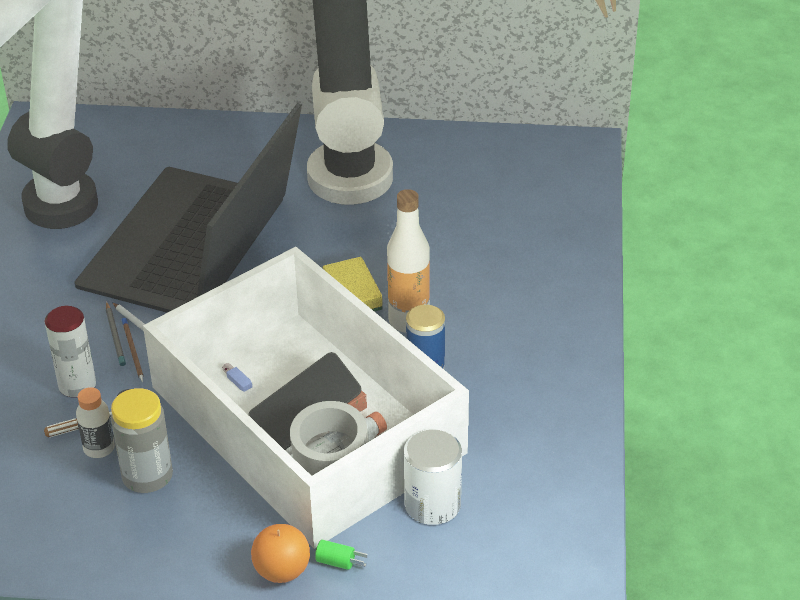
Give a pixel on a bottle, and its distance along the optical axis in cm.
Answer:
(407,262), 234.8 cm

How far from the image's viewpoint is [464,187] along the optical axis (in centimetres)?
269.1

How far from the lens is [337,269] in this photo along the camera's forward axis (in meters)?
2.501

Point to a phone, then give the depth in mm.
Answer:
(304, 394), 2272 mm

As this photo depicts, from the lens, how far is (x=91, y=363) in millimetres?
2330

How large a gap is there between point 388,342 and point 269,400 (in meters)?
0.180

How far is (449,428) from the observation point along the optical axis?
2.198m

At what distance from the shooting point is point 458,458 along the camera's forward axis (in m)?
2.109

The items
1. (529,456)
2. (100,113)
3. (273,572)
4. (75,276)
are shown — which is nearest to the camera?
(273,572)

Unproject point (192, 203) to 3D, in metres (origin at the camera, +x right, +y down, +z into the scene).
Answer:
(-0.329, -0.153, 2.648)

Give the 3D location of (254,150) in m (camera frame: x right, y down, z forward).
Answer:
(-0.242, -0.248, 2.771)

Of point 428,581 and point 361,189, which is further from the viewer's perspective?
point 361,189

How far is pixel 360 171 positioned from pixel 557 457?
0.641 meters

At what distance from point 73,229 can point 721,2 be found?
2408 mm

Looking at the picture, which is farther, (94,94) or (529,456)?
(94,94)

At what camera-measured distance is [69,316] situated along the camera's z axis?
2.275 meters

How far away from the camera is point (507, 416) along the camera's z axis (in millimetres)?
2311

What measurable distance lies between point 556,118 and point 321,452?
2.841 feet

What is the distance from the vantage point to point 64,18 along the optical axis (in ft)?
8.029
